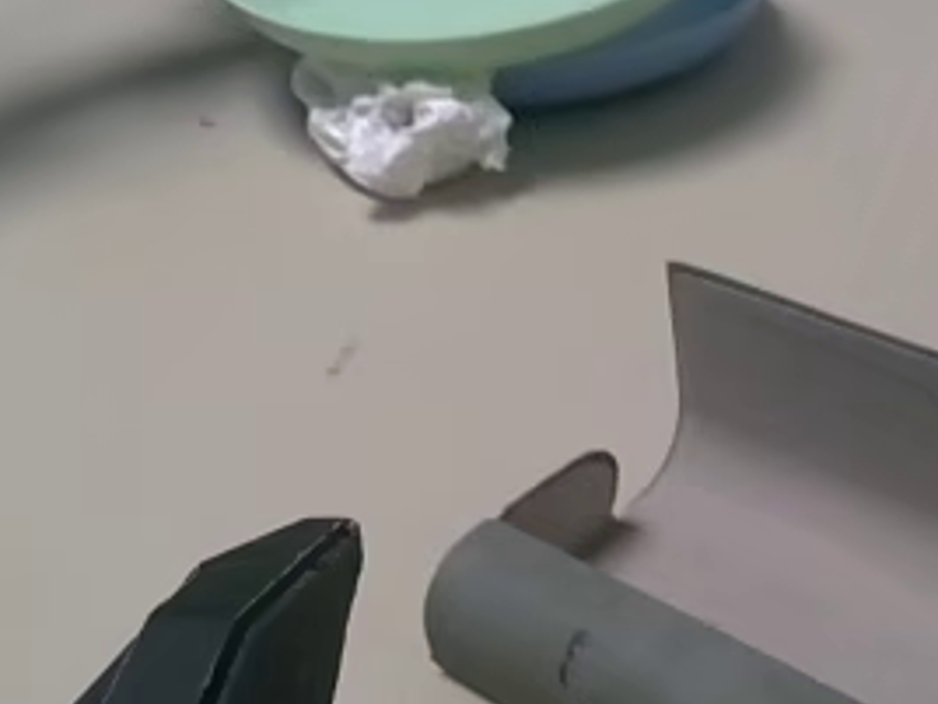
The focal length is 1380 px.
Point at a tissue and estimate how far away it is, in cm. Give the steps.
Position in the image: (418, 134)
Endpoints: (309, 123), (506, 155)
Apparent span = √((506 - 309)² + (155 - 123)²) = 200 px
Real span ≈ 6.2 cm
Depth = focal length × real span / apparent span = 1380 × 6.2 / 200 = 42.8 cm
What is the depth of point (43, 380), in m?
0.35
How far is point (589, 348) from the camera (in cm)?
35.5
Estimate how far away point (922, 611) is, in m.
0.27
